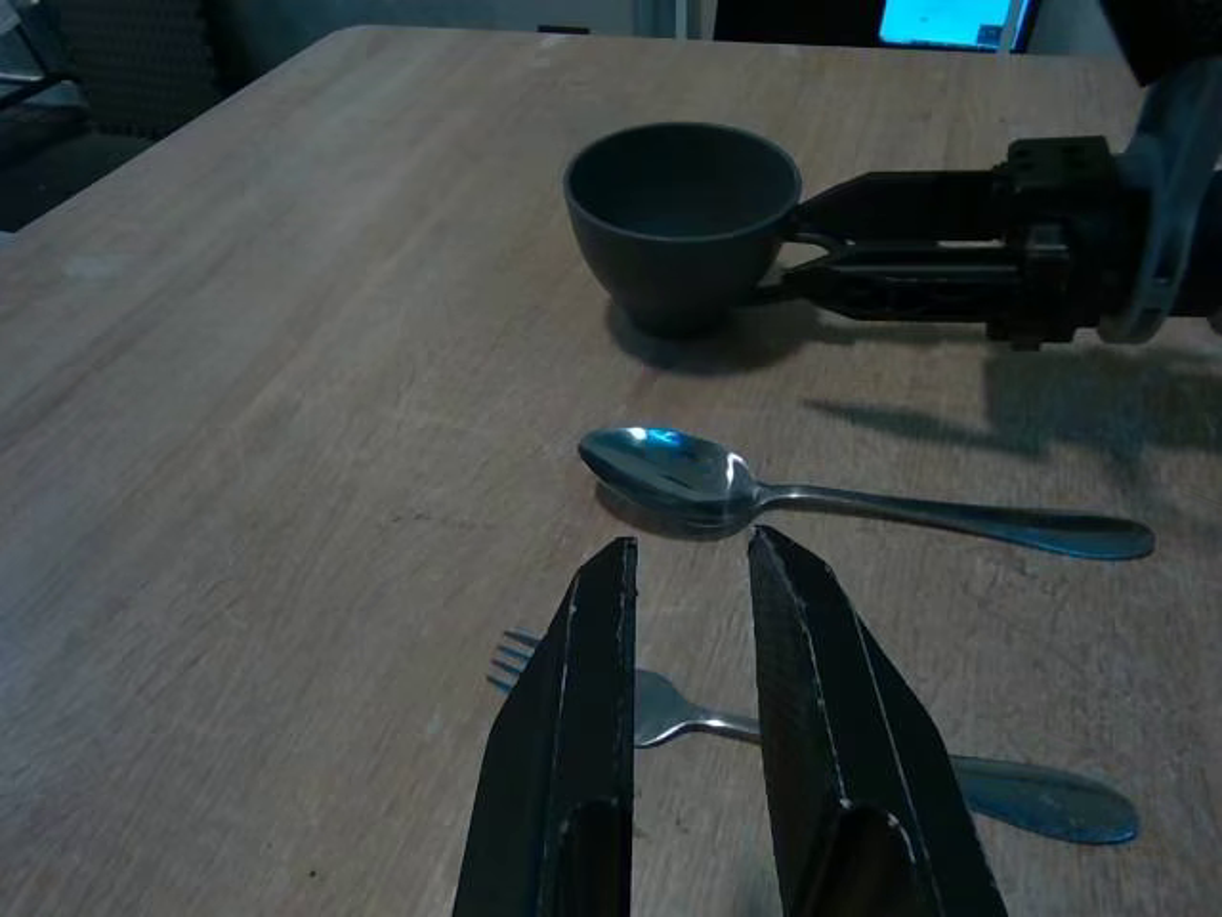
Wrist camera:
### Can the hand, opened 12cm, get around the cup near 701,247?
Yes.

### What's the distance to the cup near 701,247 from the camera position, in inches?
Somewhere near 11.8in.

